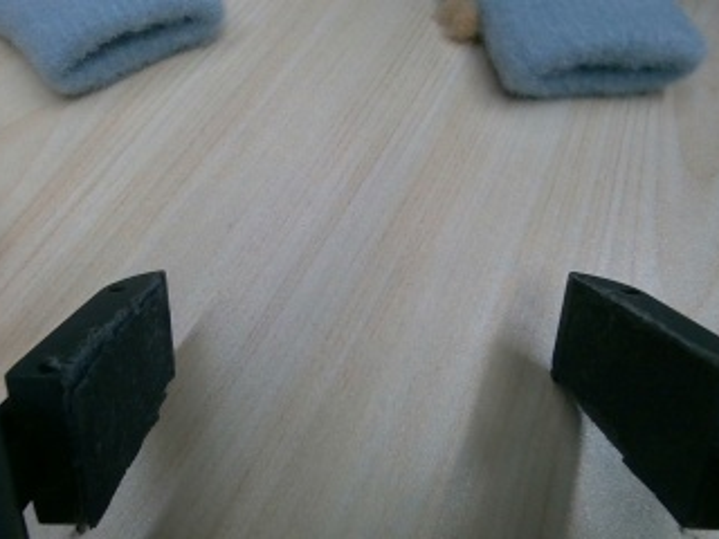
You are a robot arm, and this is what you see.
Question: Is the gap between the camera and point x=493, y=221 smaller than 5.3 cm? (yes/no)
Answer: No.

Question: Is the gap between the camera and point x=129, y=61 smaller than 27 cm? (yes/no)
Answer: Yes.

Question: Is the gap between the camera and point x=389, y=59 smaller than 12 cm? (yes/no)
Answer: No.

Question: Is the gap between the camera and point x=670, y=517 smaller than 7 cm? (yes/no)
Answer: No.

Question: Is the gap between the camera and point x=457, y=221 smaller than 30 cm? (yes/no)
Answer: Yes.

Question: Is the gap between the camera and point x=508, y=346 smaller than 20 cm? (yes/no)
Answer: Yes.

